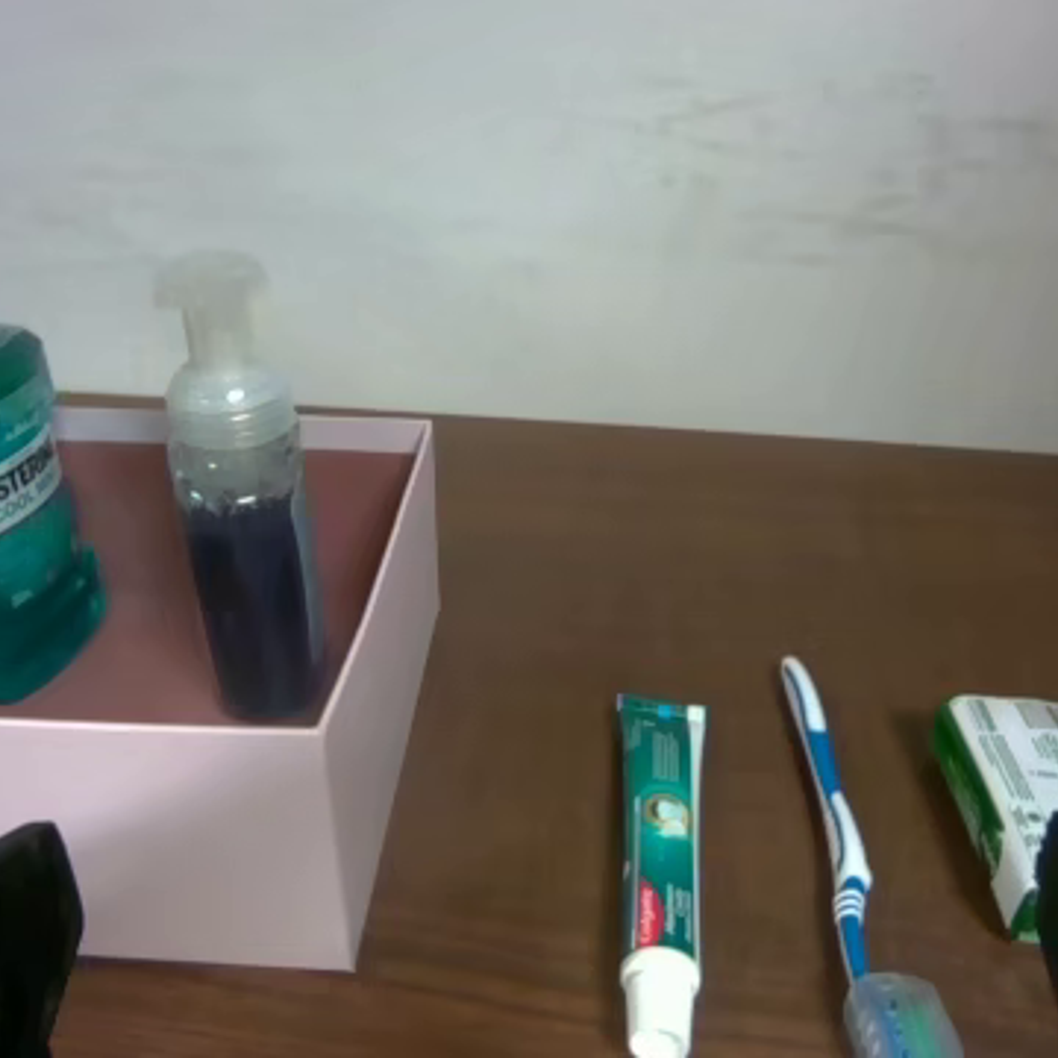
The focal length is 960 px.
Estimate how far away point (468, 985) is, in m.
0.27
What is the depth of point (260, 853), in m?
0.25
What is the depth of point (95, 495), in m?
0.42
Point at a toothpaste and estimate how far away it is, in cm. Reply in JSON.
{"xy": [662, 730], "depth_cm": 35.3}
